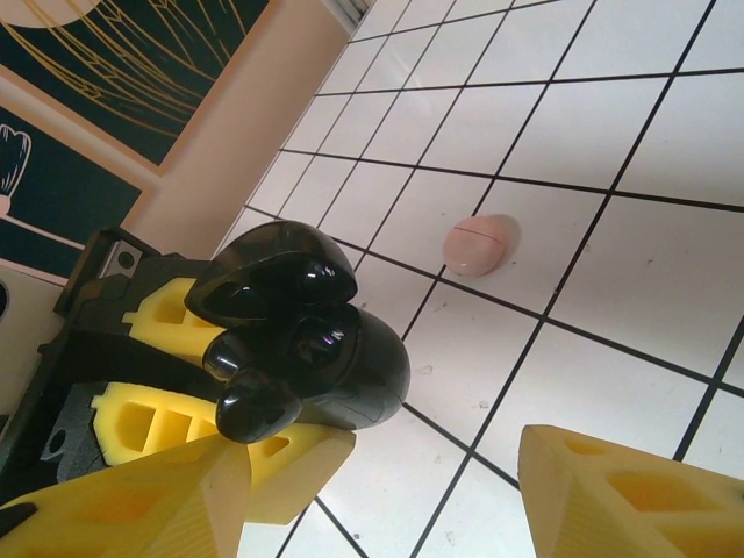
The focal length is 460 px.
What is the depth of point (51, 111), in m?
0.580
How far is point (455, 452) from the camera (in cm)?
30.3
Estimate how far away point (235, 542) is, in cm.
8.6
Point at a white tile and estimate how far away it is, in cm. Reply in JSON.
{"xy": [655, 285], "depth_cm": 27.0}
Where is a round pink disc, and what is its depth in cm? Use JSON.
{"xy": [473, 249], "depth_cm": 34.5}
